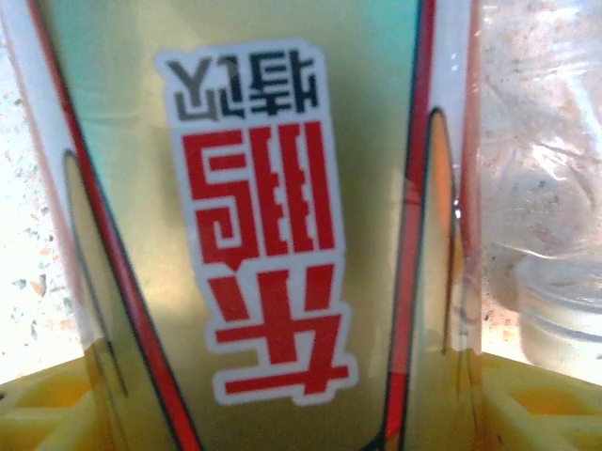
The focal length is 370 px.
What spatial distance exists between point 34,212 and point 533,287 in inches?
5.71

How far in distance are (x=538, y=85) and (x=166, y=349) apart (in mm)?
117

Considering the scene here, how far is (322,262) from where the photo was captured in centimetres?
5.7

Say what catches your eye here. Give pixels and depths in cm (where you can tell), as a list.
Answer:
- clear crumpled bottle (555,189)
- yellow-labelled bottle (273,234): 5.5 cm

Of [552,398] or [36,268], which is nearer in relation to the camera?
[552,398]

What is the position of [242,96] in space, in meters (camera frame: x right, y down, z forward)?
(-0.009, -0.019, 0.053)

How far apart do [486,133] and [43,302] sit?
0.440 ft

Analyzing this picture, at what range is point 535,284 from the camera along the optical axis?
10.9cm

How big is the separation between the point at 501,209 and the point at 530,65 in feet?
0.136

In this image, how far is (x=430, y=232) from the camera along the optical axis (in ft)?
0.194

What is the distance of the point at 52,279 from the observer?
0.101 meters

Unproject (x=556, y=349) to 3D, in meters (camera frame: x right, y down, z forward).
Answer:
(0.078, 0.038, 0.111)

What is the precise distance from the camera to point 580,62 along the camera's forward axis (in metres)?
0.104

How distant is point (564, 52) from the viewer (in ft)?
0.339

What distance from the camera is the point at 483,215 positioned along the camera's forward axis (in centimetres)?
10.6

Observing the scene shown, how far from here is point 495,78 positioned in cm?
10.3

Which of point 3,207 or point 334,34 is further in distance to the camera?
point 3,207
